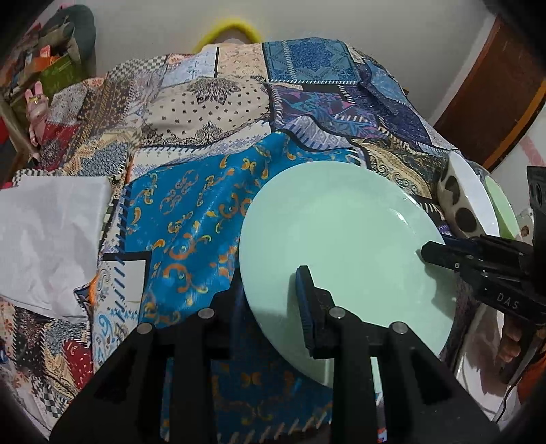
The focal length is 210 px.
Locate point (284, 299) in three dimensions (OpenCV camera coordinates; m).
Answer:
(0.006, 0.044, 0.112)

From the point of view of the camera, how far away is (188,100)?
0.982 ft

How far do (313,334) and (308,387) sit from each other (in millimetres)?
74

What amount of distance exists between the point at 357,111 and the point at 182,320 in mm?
355

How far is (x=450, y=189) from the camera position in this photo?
178 mm

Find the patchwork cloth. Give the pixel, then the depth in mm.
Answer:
[204,112], 313 mm

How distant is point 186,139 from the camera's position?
0.307 metres

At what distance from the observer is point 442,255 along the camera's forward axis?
0.133 meters

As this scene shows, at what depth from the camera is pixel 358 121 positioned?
0.907 feet

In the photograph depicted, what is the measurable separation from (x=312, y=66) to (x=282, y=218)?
541 millimetres

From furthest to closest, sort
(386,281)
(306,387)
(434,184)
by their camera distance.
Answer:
(434,184) → (386,281) → (306,387)

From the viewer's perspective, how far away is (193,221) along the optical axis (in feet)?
0.439

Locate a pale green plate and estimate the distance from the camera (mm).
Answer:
(341, 239), 148 mm

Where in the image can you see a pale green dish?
(501, 205)

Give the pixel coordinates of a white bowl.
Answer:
[460,205]

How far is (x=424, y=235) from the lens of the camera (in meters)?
0.162

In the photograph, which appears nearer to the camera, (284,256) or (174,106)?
(284,256)

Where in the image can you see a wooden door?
(494,85)

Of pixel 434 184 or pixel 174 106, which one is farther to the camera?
pixel 174 106

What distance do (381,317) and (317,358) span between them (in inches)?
3.36

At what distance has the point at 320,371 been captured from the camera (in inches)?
3.17

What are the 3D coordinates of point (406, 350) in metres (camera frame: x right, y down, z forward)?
(0.045, 0.044, 0.051)
